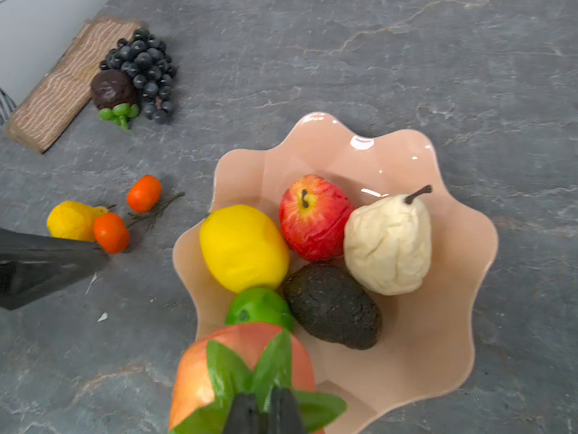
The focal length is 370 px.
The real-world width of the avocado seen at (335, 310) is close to 5.2cm.
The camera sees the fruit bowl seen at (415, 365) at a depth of 26.1cm.
